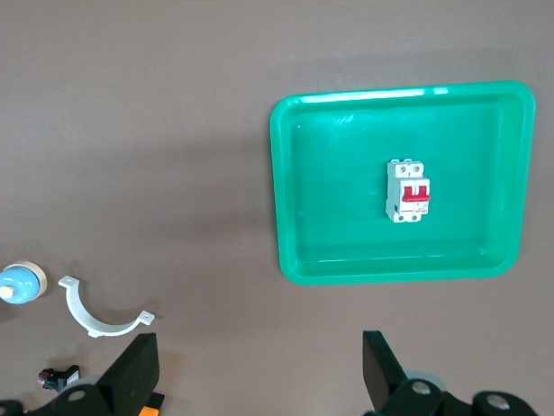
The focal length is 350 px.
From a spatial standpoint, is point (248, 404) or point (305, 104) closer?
point (305, 104)

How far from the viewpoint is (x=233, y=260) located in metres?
0.528

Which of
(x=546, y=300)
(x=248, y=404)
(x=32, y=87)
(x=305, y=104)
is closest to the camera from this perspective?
(x=305, y=104)

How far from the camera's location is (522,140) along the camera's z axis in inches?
16.94

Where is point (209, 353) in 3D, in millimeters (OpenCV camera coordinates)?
(-111, 240, 573)

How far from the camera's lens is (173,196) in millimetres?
508

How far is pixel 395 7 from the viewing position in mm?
427

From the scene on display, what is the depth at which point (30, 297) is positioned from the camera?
537 millimetres

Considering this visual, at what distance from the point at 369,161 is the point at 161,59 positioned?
309 mm

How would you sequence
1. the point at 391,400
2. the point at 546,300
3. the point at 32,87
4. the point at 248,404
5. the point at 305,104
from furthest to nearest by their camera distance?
1. the point at 248,404
2. the point at 546,300
3. the point at 32,87
4. the point at 305,104
5. the point at 391,400

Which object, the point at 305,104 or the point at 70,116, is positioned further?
the point at 70,116

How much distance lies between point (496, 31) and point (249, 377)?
618 mm

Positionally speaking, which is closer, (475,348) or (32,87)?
(32,87)

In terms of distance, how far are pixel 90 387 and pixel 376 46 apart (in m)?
0.461

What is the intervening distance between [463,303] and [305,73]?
0.412 meters

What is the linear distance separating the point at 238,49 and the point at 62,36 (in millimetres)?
233

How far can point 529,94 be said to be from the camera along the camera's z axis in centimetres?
41.3

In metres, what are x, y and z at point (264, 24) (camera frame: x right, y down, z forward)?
(-0.016, -0.232, 0.442)

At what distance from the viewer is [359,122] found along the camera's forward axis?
0.465 m

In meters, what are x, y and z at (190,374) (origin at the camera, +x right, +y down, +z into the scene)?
(-0.146, 0.281, 0.586)

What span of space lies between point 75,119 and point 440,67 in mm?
496

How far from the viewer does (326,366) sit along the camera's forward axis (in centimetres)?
56.6

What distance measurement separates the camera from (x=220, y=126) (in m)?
0.478
